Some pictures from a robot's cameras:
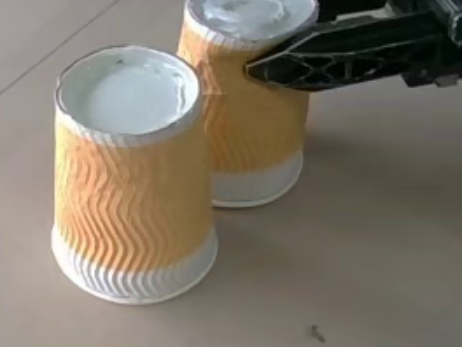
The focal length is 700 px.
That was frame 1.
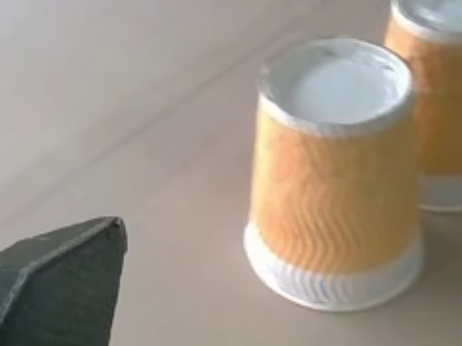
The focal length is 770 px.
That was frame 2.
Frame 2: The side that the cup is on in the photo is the right.
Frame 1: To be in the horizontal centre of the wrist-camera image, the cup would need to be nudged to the right.
